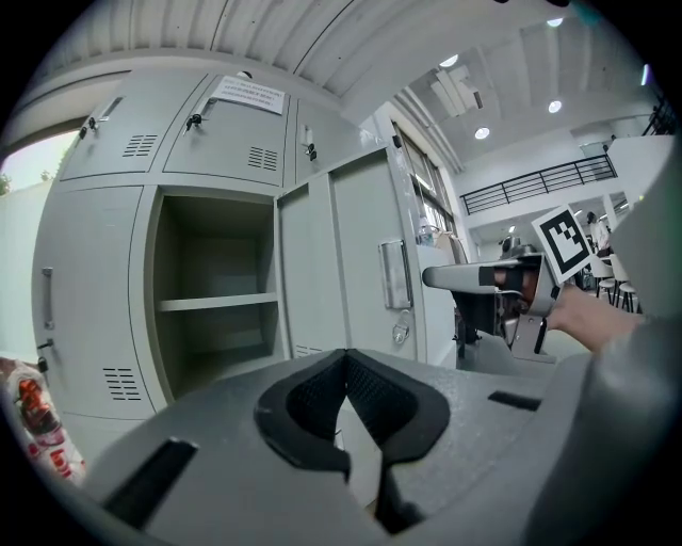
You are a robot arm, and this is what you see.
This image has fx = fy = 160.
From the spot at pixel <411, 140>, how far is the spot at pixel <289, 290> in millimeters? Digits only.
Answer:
5614
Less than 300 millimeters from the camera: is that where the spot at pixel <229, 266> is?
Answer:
no
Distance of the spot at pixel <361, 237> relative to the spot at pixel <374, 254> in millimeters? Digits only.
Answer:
33
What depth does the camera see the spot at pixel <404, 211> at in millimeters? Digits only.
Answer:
197
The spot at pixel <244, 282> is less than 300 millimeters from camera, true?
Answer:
no
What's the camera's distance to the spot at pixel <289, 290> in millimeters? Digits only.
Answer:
315
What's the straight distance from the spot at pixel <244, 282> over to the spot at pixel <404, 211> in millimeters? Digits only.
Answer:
650
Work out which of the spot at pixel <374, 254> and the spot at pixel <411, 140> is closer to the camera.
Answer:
spot at pixel <374, 254>
